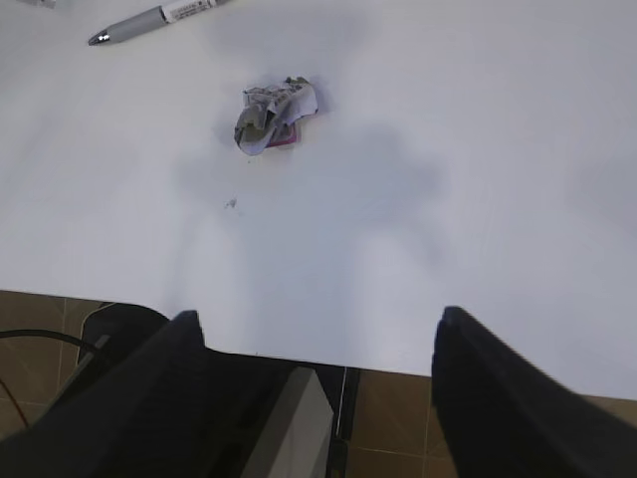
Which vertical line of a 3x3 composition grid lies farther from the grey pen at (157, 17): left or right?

right

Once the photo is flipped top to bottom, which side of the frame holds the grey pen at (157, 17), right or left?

left

